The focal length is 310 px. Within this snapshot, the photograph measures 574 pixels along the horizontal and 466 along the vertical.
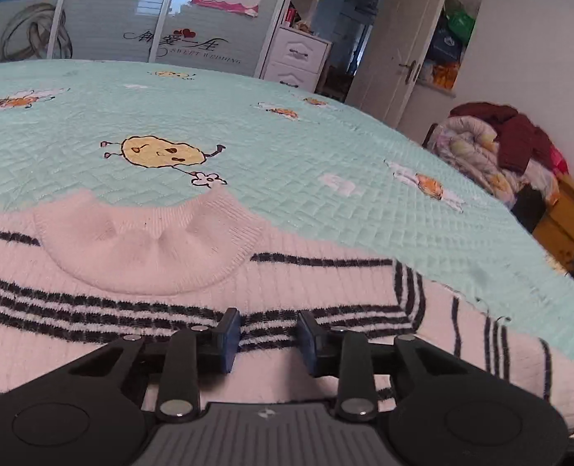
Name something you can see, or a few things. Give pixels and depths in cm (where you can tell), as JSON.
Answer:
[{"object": "striped sweater", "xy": [105, 335]}, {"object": "bed quilt", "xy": [271, 127], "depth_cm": 48.8}]

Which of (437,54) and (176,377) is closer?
(176,377)

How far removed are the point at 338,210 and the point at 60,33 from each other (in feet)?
6.589

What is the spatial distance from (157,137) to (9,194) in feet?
0.612

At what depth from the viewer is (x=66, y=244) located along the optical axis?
5.39 inches

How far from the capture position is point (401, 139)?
868 mm

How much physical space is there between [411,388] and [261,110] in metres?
0.595

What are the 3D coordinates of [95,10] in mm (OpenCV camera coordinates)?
(-1086, -1329, 1182)

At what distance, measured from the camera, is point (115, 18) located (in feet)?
4.174

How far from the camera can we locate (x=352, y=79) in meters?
2.842

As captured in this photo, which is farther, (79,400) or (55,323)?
(55,323)

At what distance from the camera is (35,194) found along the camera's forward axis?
164 millimetres

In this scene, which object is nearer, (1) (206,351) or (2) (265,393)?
(1) (206,351)

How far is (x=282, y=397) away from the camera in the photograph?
4.42 inches

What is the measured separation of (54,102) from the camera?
342 mm

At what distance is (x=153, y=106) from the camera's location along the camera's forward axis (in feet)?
1.356

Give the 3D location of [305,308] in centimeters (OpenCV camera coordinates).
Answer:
(1.0, 4.0, 16.0)

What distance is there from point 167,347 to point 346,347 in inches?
2.25
